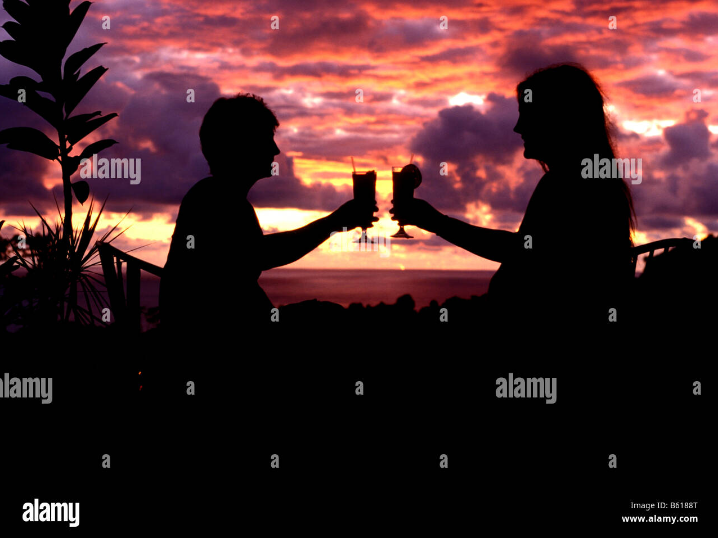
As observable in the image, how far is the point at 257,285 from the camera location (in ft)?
7.74

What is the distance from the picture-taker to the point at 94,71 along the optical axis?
492cm

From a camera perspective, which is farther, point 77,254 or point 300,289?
point 300,289

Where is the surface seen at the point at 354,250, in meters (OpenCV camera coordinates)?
(-0.02, -0.08, 2.58)

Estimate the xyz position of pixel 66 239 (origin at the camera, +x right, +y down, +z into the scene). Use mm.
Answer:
(-2171, -221, 4465)

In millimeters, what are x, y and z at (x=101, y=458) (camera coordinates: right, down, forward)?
(-1239, 911, 2887)

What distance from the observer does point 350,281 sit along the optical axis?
113 ft

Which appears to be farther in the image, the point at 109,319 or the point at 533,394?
the point at 109,319

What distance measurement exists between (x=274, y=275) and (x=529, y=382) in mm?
1502

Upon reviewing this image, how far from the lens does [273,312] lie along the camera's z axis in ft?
7.58

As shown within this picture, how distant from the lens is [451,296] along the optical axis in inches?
229

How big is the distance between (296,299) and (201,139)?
1043mm

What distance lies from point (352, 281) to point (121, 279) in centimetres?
3458

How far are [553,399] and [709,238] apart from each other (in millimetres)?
5031

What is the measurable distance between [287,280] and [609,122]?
10.2ft

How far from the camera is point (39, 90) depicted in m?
4.80

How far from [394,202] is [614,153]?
0.91 m

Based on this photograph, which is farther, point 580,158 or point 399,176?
point 399,176

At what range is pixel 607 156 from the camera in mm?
2223

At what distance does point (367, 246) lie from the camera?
8.70ft
